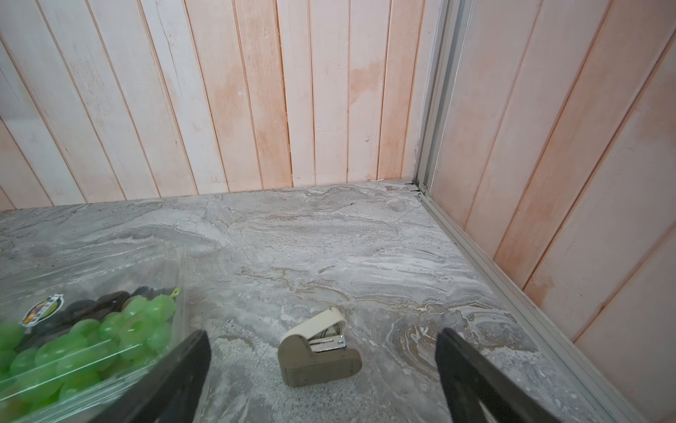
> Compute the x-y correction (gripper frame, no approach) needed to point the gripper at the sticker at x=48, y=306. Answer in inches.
Go 9.8 inches left and 3.2 inches down.
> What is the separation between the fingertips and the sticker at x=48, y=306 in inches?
My estimate: 10.9 inches.
